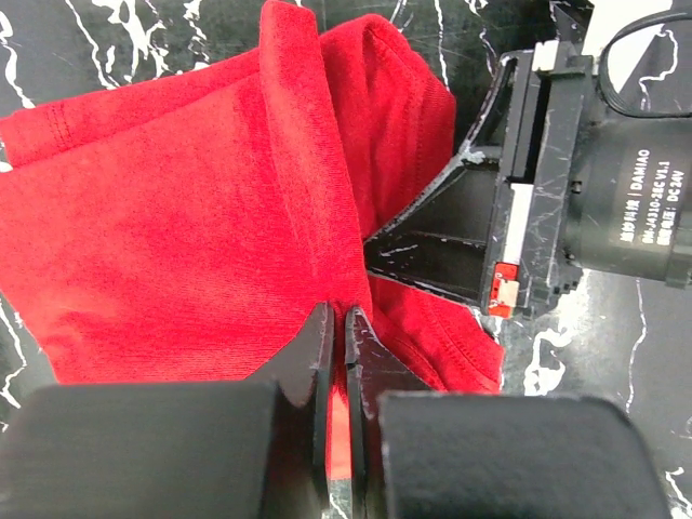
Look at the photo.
> Answer this for the image: the point at (479, 302) closer to the camera than the point at (545, 131)? Return a boolean.
False
> Which object, the point at (414, 156) or the point at (244, 202), has more distance to the camera?
point at (414, 156)
> Depth to the point at (323, 169), please. Give it in cm.
14.7
> does the point at (433, 26) exceed 31 centimetres in distance from the camera
Return a boolean.
False
> Find the distance between the point at (479, 302) and the point at (545, 131). Give it in cm.
6.5
> What is the distance between the camera and the point at (473, 47) (cm)?
20.4
> Find the distance between the point at (473, 47) and the point at (244, 202). Give it in cm.
13.5
